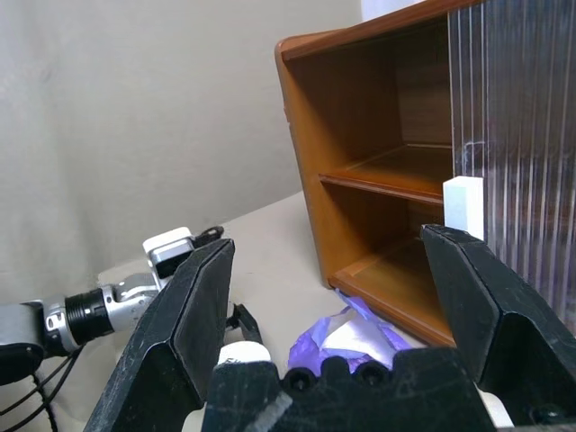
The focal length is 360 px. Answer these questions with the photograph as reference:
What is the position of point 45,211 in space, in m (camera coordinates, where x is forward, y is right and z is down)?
(0.772, -0.538, -0.015)

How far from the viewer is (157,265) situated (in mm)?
339

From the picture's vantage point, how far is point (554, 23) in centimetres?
20.2

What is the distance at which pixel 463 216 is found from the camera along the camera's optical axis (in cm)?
26.3

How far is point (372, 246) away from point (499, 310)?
18.62 inches

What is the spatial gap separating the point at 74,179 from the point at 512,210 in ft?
2.773

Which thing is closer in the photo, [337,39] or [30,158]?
[337,39]

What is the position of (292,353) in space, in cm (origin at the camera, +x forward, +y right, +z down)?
(33.4, 0.8, 13.0)

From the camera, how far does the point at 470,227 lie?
262mm

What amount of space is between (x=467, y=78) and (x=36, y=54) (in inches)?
32.64

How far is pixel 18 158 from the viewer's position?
730 millimetres

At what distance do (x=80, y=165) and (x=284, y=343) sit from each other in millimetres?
658

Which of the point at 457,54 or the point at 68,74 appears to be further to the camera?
the point at 68,74

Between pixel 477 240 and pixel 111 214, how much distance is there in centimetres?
89.4

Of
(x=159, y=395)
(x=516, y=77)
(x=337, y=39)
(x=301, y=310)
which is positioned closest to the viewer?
(x=159, y=395)

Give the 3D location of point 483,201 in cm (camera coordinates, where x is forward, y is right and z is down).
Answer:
(26.6, 15.3, -1.3)

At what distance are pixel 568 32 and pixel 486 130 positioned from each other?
2.80 inches

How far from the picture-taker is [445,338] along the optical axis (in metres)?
0.342

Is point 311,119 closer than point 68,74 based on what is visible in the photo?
Yes

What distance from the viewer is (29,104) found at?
72.1 centimetres

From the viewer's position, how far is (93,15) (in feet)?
2.420

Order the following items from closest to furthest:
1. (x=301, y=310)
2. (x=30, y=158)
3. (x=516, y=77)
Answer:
(x=516, y=77) → (x=301, y=310) → (x=30, y=158)

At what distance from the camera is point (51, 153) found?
75.7 cm
